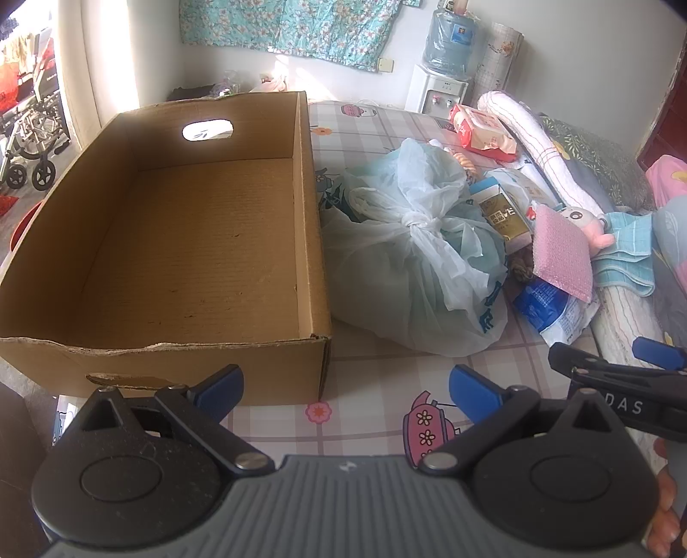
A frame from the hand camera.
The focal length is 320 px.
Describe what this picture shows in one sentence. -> A black gripper with blue pads is held over a checked surface with an open cardboard box, a tied plastic bag and a pile of household items, with a water dispenser in the background.
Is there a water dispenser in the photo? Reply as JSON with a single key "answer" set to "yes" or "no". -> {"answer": "yes"}
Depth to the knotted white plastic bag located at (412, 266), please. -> 27.6 centimetres.
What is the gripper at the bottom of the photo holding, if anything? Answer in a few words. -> Nothing, it's empty
